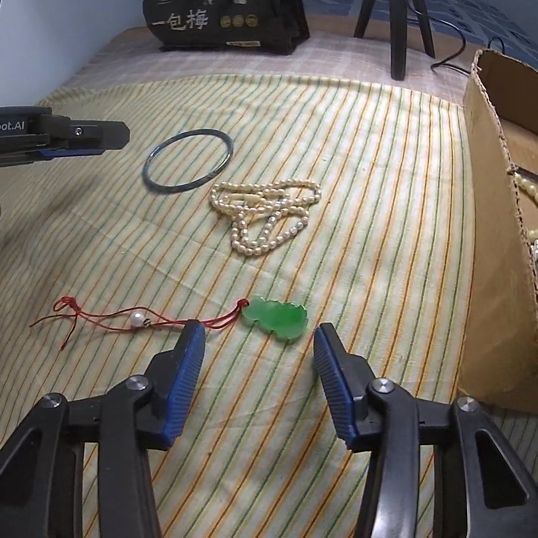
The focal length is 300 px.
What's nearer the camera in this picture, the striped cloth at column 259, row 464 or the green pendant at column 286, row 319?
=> Closer: the striped cloth
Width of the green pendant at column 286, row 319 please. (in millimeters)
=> Something like 15 mm.
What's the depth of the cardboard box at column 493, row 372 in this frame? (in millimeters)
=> I'd estimate 76 mm.
